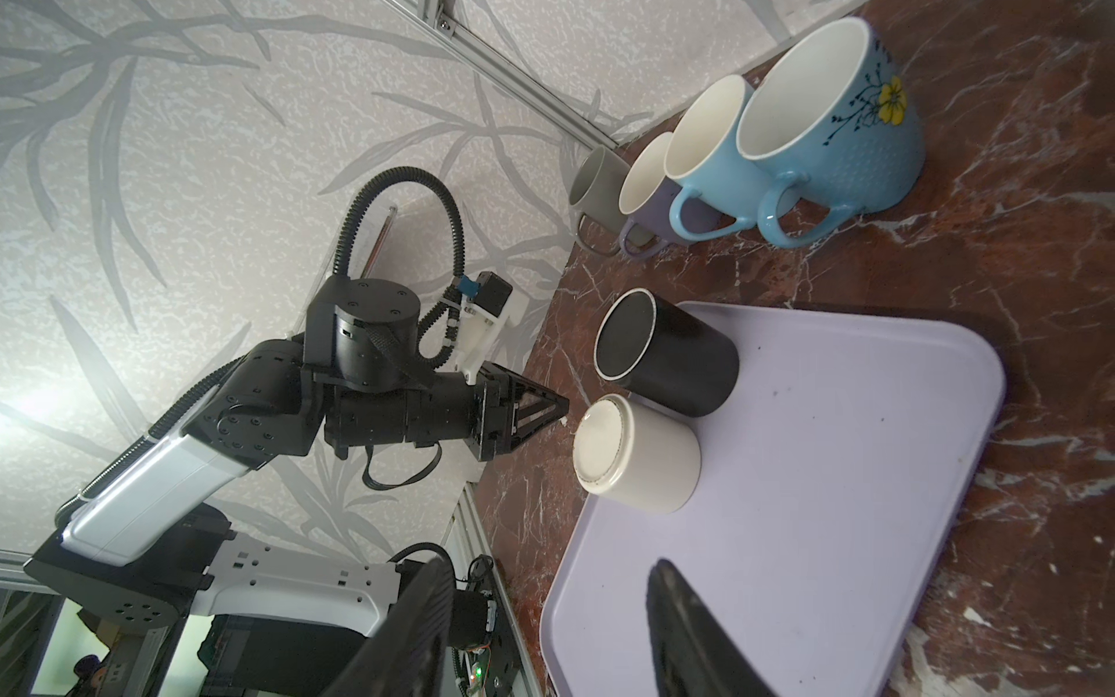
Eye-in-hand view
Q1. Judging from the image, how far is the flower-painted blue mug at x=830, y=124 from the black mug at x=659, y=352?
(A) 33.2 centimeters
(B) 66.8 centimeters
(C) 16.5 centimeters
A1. C

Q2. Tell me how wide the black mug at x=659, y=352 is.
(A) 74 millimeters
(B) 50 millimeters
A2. A

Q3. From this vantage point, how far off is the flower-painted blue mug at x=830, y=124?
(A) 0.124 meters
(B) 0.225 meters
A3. B

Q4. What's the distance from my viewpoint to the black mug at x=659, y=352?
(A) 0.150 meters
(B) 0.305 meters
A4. B

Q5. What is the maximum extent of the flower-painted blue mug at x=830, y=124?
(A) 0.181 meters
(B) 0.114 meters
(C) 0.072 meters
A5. B

